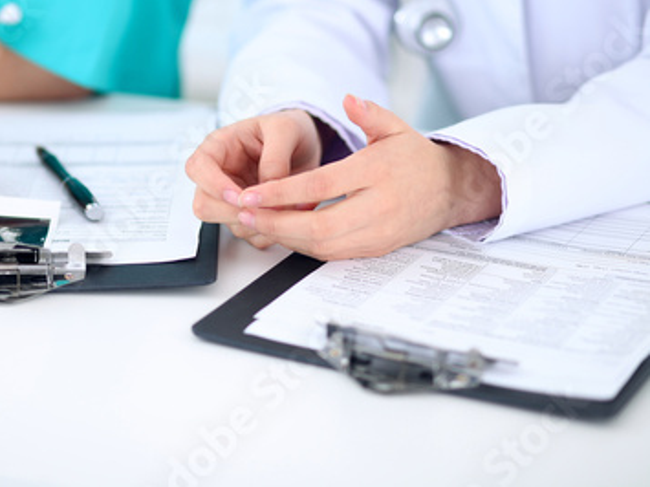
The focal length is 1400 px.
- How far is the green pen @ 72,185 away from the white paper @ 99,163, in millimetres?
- They're about 60 millimetres apart.
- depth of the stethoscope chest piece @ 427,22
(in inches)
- 40.2 inches, roughly.
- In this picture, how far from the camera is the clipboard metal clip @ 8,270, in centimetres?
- Approximately 79.7 centimetres.
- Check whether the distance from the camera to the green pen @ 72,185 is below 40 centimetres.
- No
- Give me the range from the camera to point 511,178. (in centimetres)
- It's roughly 83.7 centimetres from the lens.
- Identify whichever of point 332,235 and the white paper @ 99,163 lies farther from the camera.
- The white paper @ 99,163.
